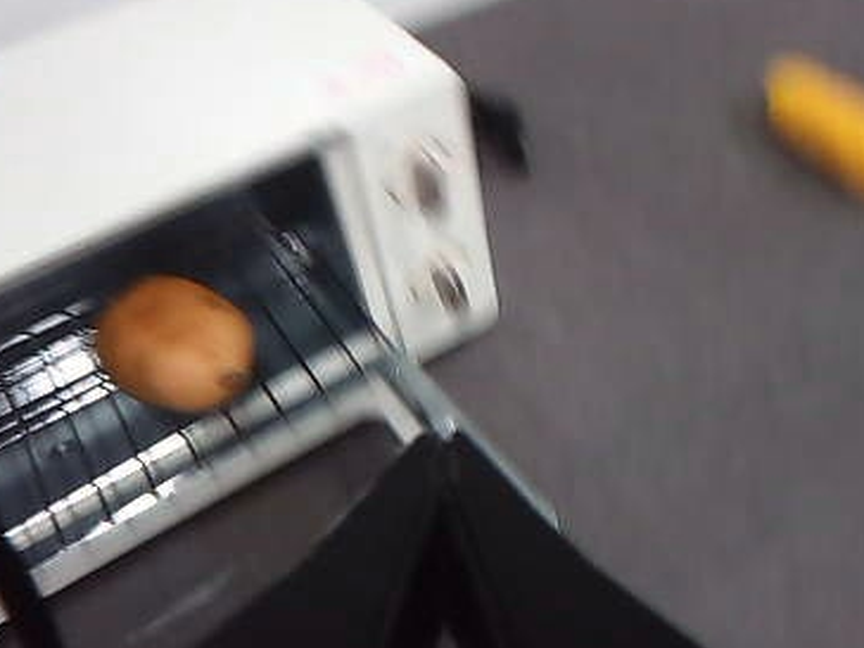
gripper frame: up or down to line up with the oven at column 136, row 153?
down
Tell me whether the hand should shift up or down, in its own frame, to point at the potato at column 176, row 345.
down
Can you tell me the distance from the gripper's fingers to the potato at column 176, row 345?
41.6 cm
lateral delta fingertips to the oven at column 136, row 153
left by 14.5 cm
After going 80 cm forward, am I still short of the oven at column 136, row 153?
no
